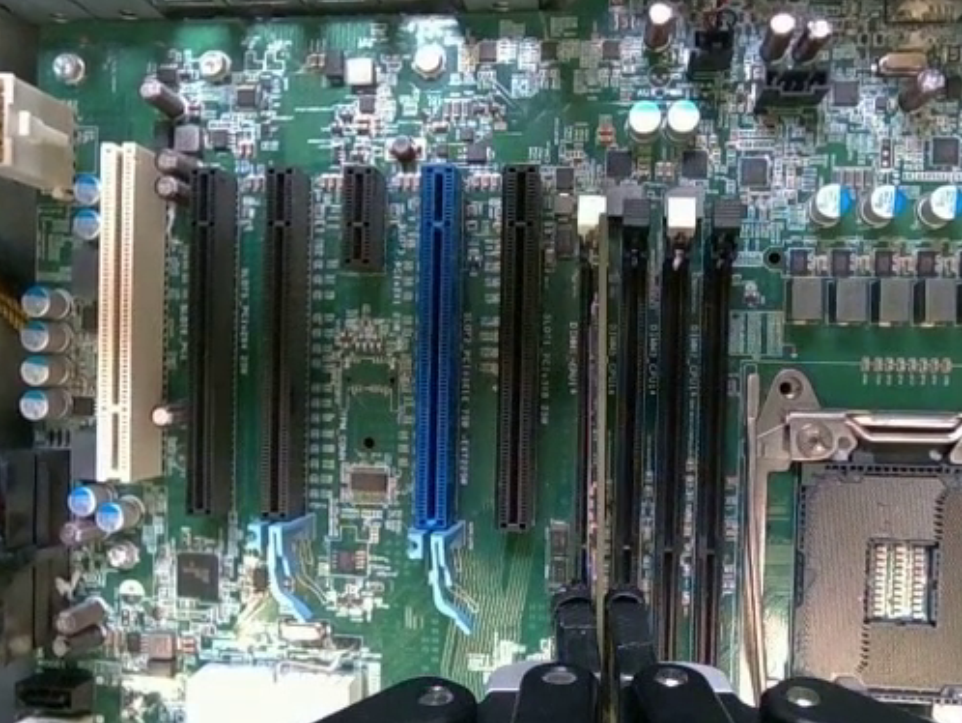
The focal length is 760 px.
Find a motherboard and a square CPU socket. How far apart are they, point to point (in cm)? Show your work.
Motherboard: at (679, 296), depth ≈ 18.8 cm
Square CPU socket: at (901, 548), depth ≈ 18.7 cm
Gap across the image ≈ 8.3 cm
Depth gap = 18.8 - 18.7 = 0.1 cm
Straight-line distance = sqrt(gap across the image^2 + depth gap^2) = sqrt(8.3^2 + 0.1^2) = 8.3 cm
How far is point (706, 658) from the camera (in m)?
0.19
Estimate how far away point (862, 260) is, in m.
0.19
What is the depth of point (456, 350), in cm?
19.4
